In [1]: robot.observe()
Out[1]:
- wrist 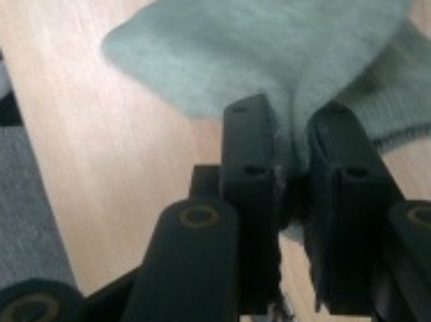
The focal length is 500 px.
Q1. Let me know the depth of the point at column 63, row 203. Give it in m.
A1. Roughly 0.261 metres.

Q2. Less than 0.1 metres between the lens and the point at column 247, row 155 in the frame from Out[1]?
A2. Yep.

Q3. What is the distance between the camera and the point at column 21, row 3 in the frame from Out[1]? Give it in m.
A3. Roughly 0.233 metres.

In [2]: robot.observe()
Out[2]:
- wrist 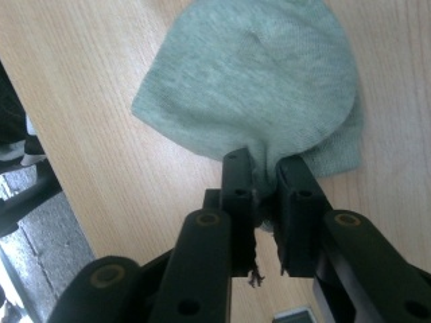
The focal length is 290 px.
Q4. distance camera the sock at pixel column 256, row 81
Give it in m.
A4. Roughly 0.091 metres.

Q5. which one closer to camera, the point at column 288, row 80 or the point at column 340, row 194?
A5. The point at column 288, row 80.

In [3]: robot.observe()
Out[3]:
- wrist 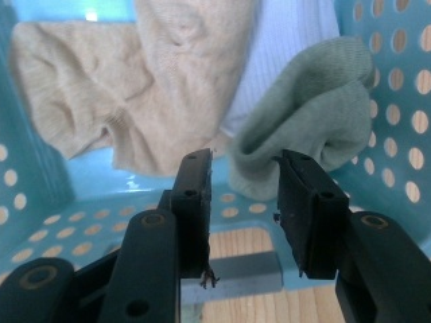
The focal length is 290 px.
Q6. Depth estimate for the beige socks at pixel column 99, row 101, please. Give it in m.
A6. Roughly 0.163 metres.

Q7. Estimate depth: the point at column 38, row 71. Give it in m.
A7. Roughly 0.157 metres.

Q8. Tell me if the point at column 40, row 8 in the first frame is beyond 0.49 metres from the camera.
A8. Nope.

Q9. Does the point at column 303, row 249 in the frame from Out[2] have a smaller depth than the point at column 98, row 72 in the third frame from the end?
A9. Yep.

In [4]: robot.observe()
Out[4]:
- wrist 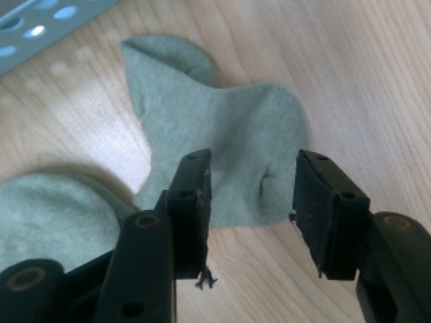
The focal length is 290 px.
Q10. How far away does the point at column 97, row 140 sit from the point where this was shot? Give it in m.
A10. Roughly 0.151 metres.

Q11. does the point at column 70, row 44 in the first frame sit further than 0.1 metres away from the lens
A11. Yep.

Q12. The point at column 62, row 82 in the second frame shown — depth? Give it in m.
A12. Roughly 0.139 metres.

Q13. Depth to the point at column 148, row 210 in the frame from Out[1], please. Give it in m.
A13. Roughly 0.261 metres.

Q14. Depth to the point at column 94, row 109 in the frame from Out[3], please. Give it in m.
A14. Roughly 0.163 metres.

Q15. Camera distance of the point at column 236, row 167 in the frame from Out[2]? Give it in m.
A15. Roughly 0.089 metres.

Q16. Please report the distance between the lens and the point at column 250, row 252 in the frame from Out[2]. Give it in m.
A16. Roughly 0.079 metres.

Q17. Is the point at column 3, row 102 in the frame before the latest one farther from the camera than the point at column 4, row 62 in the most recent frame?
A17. Yep.

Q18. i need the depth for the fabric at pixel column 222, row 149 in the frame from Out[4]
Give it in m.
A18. Roughly 0.144 metres.

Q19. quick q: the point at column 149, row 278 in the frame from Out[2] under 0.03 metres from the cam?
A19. Nope.

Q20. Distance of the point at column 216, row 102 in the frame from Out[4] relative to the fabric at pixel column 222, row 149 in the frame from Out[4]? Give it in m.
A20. Roughly 0.025 metres.

